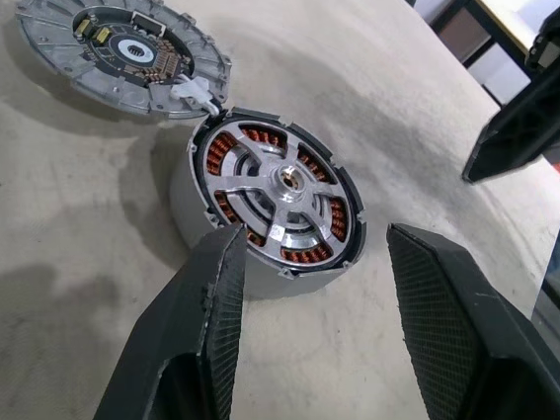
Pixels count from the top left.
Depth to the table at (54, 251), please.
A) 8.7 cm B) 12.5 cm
B) 12.5 cm
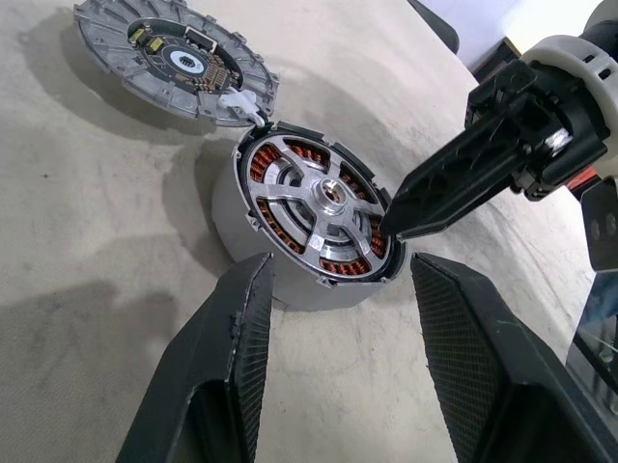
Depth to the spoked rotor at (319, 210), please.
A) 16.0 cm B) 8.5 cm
A) 16.0 cm
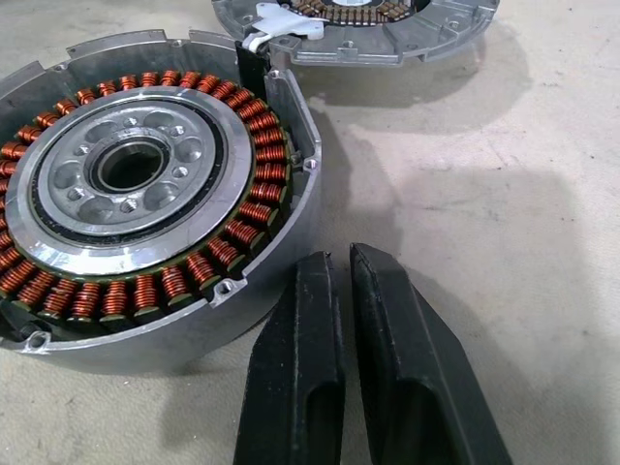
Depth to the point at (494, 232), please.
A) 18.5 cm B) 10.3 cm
B) 10.3 cm
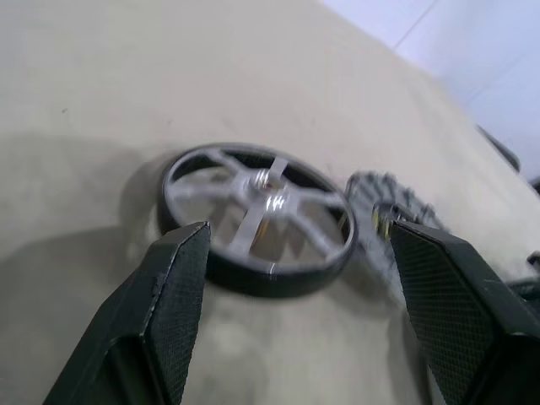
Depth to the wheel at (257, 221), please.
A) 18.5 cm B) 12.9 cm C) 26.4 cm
B) 12.9 cm
